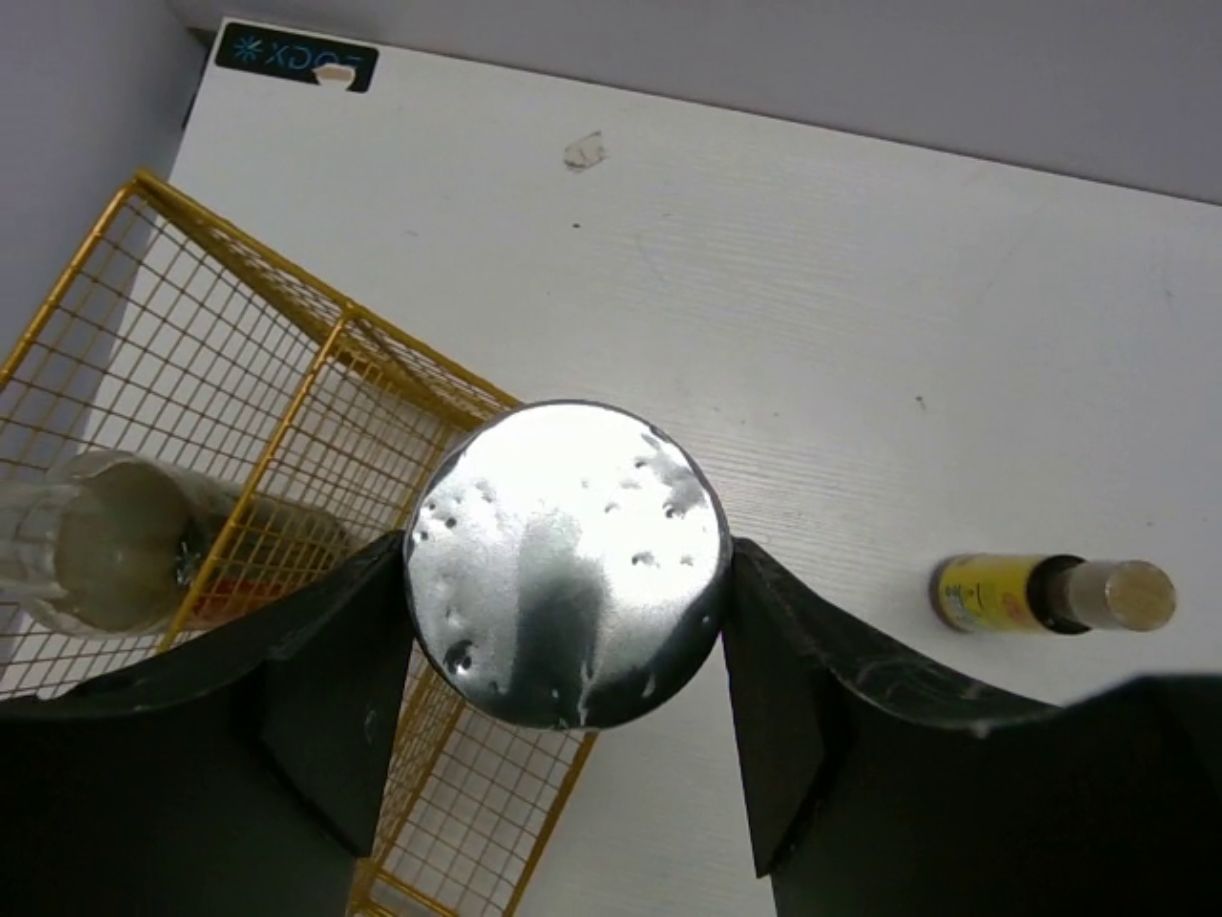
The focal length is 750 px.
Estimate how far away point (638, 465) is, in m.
0.13
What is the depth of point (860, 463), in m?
0.46
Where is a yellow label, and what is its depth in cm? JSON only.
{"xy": [982, 587], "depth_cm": 37.9}
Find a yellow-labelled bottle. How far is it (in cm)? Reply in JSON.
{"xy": [1028, 593], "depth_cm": 34.1}
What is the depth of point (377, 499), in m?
0.46
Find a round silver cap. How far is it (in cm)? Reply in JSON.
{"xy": [566, 543], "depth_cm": 12.8}
